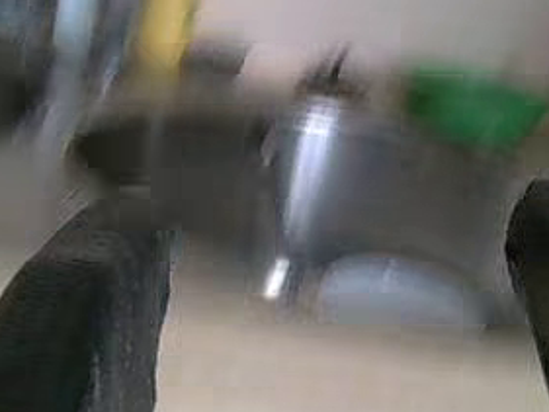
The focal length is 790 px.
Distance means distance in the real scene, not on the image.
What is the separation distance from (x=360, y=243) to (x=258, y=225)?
93 millimetres

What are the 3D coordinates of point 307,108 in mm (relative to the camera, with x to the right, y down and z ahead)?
(28, -83, 672)

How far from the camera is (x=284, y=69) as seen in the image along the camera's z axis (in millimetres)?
763

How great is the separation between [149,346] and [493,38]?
0.740 meters

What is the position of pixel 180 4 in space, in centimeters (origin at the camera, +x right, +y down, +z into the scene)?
(-8.4, -18.0, 69.8)

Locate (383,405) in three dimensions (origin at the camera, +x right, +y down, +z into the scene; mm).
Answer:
(31, 57, 230)

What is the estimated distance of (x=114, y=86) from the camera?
1.949 feet

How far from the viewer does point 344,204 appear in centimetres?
67.1

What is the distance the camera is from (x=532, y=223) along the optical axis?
0.096m

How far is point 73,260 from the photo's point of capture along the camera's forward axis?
0.247ft

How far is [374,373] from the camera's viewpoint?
0.805 ft

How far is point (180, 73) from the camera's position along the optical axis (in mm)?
685

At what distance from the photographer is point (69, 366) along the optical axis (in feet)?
0.206

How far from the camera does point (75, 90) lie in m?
0.565
